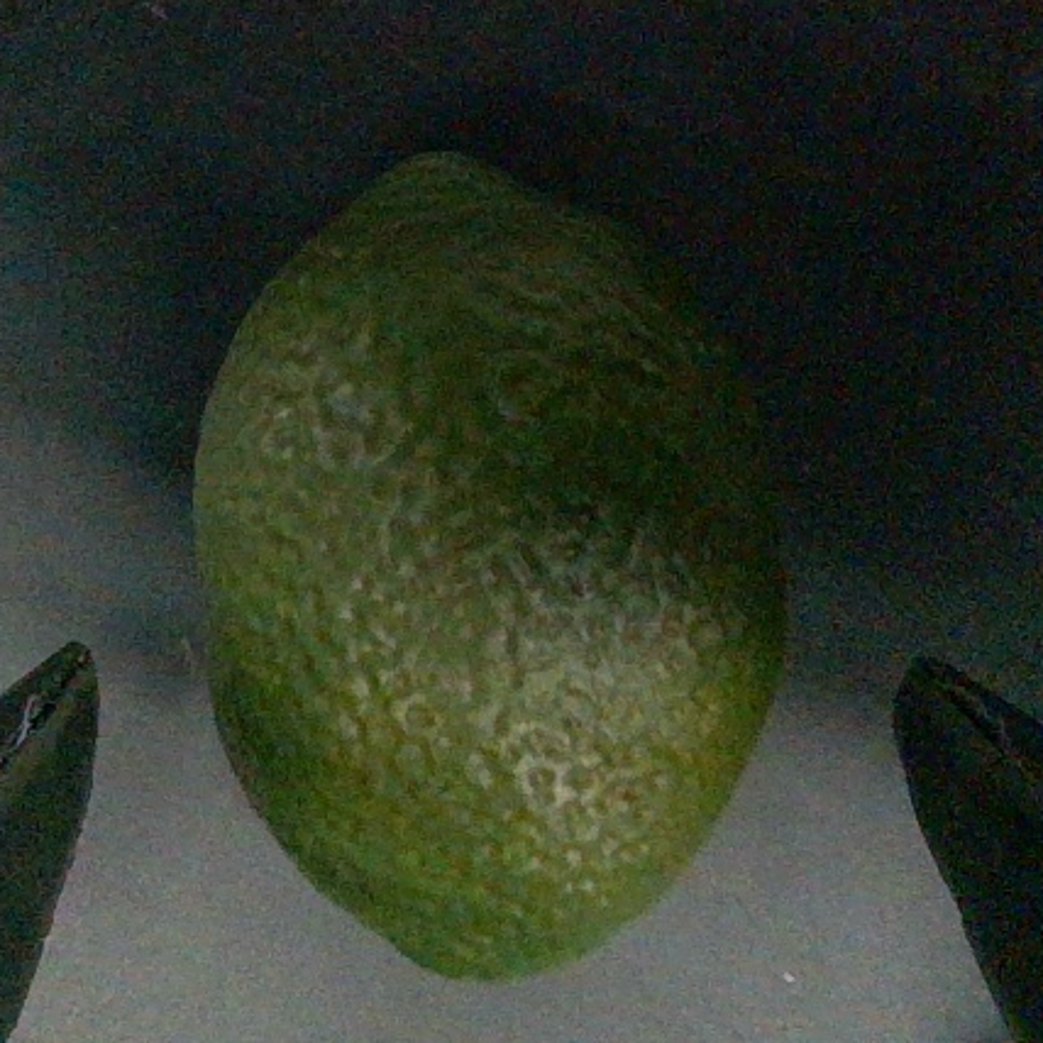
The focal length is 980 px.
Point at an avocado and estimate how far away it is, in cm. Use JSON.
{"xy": [489, 577], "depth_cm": 7.8}
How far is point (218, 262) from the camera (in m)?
0.13
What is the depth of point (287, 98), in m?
0.13
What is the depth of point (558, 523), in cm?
7.9
